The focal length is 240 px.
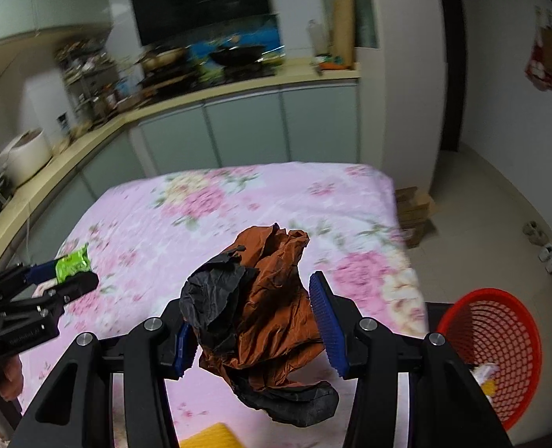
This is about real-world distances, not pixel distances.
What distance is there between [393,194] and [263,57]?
53.71 inches

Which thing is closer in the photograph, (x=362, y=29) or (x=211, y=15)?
(x=362, y=29)

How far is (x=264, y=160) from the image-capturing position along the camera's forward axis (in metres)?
1.234

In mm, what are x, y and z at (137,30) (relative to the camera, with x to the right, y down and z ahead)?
(-857, -1240, 970)

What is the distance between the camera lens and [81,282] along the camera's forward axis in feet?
0.470

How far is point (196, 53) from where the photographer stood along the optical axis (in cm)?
124.0

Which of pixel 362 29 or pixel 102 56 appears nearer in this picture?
pixel 362 29

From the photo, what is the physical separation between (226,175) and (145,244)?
0.210 m

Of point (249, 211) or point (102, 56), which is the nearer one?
point (249, 211)

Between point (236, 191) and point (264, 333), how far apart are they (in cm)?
36.2

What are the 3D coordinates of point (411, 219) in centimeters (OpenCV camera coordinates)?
(62.4, -1.7, 98.7)

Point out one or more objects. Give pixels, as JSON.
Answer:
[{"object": "red mesh basket", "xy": [499, 351]}]

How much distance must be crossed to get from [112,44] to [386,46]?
1710 mm

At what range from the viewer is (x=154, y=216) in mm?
415

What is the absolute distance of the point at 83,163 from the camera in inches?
27.65

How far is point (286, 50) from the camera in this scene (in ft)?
4.215

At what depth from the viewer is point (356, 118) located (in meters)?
1.096

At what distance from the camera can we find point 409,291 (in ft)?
0.807
